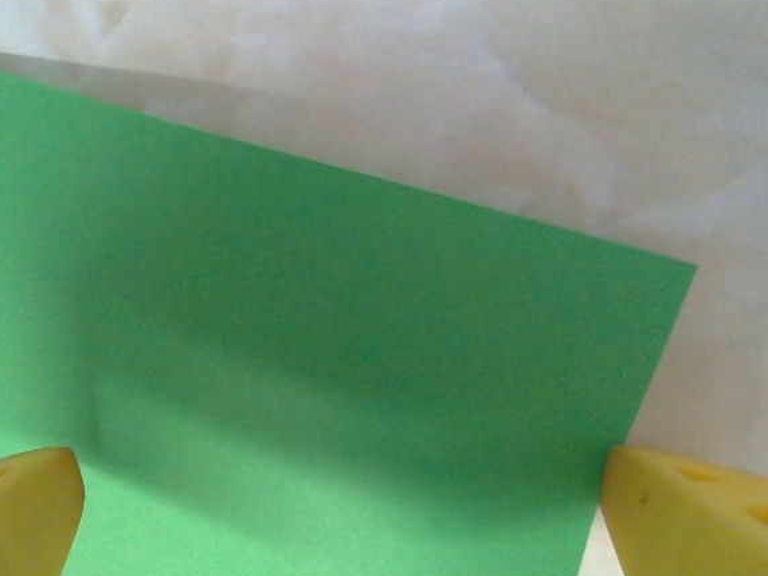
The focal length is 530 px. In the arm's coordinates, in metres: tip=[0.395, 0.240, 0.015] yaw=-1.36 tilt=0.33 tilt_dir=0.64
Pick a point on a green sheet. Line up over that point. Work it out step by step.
Green sheet: pixel (321, 377)
Going straight down, the gripper lands at: (345, 460)
Error right in the image ~ -0.004 m
Error up in the image ~ 0.015 m
Image right, in the arm's axes = (cos(yaw), sin(yaw)) = (cos(-1.36), sin(-1.36)) = (0.209, -0.978)
Image up, in the arm's axes = (-sin(yaw), cos(yaw)) = (0.978, 0.209)
Move = error right * image right + error up * image up = -0.004 * (0.209, -0.978) + 0.015 * (0.978, 0.209) = (0.014, 0.007) m
New position = tip + move = (0.395, 0.240) + (0.014, 0.007) = (0.409, 0.247) m
Distance to move = sqrt(0.014**2 + 0.007**2) = 0.016 m
Lined up before the move (within 0.02 m)? 0.016 < 0.02, so yes
